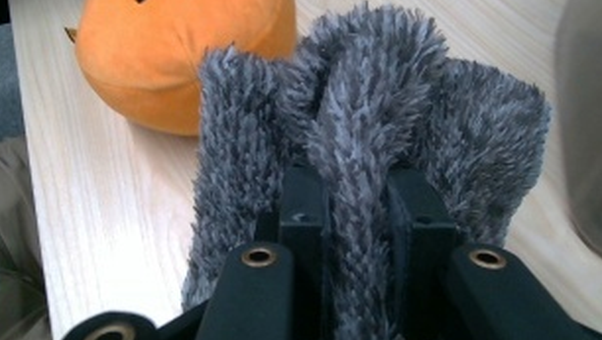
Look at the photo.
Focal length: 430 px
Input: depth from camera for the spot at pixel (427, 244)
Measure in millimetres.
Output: 71mm.
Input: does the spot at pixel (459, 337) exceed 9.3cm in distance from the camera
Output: No.
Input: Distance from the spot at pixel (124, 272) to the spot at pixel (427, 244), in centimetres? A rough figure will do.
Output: 19cm.
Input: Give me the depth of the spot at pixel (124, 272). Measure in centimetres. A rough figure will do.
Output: 22cm.
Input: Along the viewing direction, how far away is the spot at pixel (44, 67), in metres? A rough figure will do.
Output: 0.32m.
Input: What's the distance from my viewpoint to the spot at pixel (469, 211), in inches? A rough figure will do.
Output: 4in.
